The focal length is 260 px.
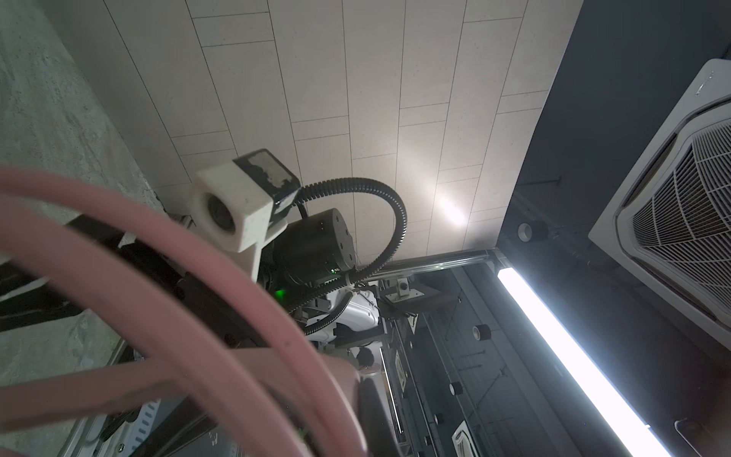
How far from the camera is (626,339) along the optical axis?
71.33 inches

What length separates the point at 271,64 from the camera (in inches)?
19.61

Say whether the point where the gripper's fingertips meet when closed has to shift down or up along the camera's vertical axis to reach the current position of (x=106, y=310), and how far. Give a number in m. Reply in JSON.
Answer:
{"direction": "up", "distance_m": 0.038}

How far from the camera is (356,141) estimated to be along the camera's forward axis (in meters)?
0.619

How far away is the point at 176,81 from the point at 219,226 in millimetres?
529

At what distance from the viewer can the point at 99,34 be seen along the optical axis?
16.92 inches

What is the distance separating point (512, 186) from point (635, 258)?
136.8 cm

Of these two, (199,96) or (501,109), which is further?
(501,109)

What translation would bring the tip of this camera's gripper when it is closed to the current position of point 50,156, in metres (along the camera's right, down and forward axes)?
(-0.398, -0.159, 0.242)

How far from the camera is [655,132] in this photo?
184.0 centimetres

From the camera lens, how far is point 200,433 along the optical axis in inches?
5.77

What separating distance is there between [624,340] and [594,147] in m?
1.527

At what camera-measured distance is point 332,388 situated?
72mm

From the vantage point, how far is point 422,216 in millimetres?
795

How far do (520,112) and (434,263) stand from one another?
0.466 m

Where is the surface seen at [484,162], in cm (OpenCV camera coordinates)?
(37.0, -21.3, 71.7)

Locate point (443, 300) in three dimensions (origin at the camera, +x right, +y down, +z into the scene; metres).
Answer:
(0.279, 0.166, 0.788)

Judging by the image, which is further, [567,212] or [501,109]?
[567,212]

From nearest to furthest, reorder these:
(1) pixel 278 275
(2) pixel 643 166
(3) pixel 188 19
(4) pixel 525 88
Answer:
(1) pixel 278 275 < (3) pixel 188 19 < (4) pixel 525 88 < (2) pixel 643 166

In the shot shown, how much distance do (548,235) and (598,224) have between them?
0.629 metres

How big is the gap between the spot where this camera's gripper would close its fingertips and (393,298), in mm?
825

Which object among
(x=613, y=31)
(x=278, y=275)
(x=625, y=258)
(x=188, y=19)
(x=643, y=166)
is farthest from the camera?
(x=613, y=31)

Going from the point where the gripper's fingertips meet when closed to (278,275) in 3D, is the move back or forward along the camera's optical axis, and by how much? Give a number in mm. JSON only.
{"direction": "forward", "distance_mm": 137}

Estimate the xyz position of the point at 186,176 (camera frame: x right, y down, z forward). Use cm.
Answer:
(-39.0, -14.7, 59.9)

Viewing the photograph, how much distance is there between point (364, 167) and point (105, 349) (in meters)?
0.587

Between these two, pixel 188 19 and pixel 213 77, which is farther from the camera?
pixel 213 77

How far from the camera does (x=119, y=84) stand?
47.4cm
